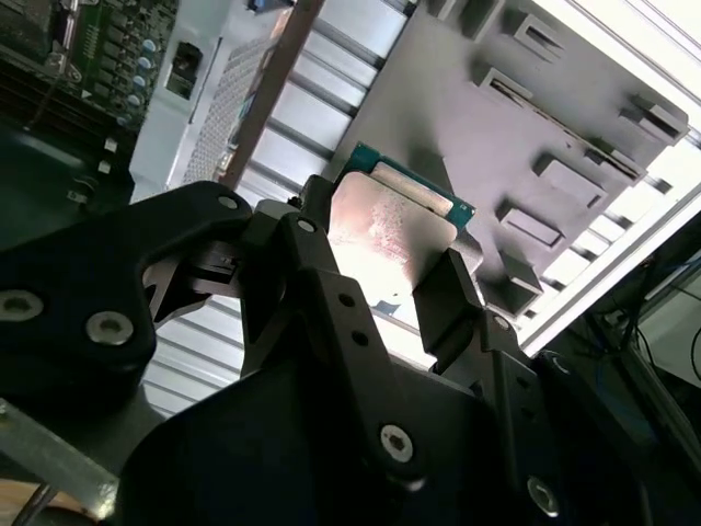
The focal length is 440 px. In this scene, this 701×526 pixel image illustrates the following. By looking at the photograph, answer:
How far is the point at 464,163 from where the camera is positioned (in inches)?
13.56

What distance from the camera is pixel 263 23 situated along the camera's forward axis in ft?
0.703

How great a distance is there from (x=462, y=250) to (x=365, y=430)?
174mm

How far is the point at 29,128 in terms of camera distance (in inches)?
12.99

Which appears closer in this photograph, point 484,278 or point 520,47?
point 520,47

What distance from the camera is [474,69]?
1.005 feet

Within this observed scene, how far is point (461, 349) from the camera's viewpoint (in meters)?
0.124

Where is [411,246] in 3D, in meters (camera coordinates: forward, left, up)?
(0.148, -0.021, 0.005)

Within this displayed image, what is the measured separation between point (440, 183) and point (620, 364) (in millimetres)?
1033

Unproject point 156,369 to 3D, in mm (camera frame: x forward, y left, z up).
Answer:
(495, 221, -126)

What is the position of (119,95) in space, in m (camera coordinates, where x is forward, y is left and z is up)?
(0.314, 0.168, 0.120)

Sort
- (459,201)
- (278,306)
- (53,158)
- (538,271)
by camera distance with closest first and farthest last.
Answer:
(278,306) → (459,201) → (53,158) → (538,271)

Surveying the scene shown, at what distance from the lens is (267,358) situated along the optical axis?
9.6cm

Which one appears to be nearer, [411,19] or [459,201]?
[459,201]

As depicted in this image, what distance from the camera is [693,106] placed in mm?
318

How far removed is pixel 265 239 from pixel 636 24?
0.319m

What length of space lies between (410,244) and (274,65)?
21.4cm

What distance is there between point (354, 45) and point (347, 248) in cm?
21.9

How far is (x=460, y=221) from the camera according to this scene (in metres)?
0.146

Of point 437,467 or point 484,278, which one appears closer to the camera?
point 437,467

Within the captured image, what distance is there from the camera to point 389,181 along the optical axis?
0.138 metres

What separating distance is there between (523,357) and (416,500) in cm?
6.2

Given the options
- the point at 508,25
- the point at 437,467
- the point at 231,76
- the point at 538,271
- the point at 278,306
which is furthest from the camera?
the point at 538,271
